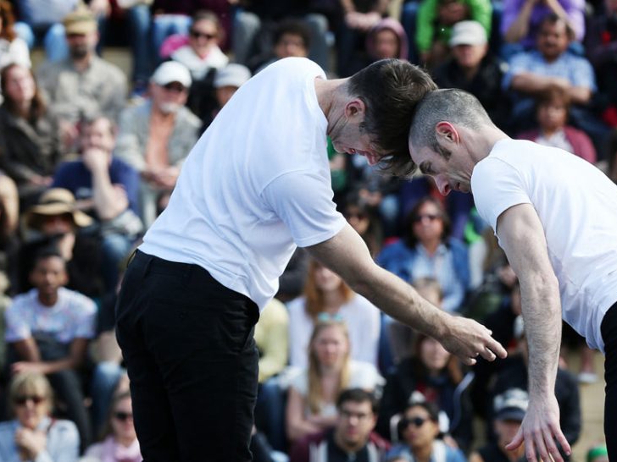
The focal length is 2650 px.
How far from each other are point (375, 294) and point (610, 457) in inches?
42.2

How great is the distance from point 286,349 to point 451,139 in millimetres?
7993

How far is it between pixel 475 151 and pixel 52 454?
23.2 feet

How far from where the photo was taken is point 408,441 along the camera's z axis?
15.4 meters

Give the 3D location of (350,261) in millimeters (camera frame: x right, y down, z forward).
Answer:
(140, 100, 8804)

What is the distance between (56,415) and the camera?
15922mm

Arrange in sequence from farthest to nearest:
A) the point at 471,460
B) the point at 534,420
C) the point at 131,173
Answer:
the point at 131,173, the point at 471,460, the point at 534,420

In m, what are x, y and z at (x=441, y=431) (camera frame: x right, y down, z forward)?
(0.79, 1.19, 15.66)

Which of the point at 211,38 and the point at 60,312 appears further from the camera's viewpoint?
the point at 211,38

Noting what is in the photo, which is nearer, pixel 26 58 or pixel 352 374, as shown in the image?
pixel 352 374

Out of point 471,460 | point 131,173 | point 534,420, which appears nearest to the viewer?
point 534,420

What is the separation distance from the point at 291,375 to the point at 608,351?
8.15m

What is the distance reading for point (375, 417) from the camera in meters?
15.9

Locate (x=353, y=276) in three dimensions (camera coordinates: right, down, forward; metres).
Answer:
(0.15, 0.15, 8.86)

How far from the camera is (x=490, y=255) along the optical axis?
18098 millimetres

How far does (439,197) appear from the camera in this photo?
19.2 m

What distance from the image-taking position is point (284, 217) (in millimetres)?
8642

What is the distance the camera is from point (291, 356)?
1681cm

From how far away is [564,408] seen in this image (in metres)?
15.8

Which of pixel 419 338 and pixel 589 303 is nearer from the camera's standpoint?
pixel 589 303

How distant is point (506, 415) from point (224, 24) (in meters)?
8.06

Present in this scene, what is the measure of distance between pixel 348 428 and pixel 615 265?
719 cm

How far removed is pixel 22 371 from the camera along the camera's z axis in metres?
16.0
